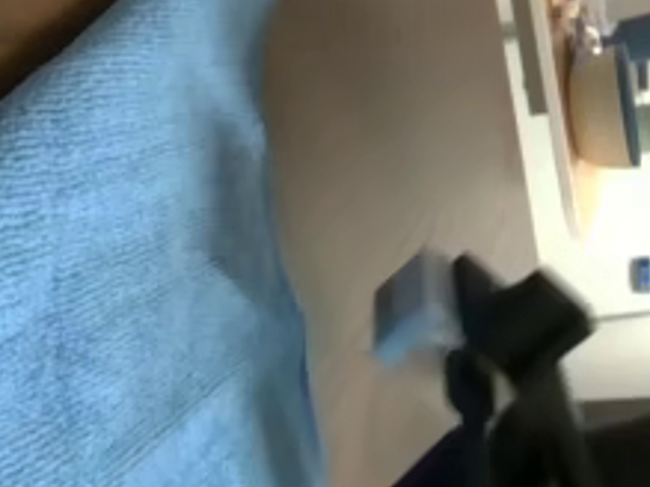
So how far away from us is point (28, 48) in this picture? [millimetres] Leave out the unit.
227

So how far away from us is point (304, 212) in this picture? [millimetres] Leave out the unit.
386

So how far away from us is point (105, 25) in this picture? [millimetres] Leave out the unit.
243

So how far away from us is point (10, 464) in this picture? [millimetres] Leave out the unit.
196

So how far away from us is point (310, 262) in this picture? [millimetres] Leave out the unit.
387

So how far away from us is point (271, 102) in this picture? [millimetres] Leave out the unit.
364

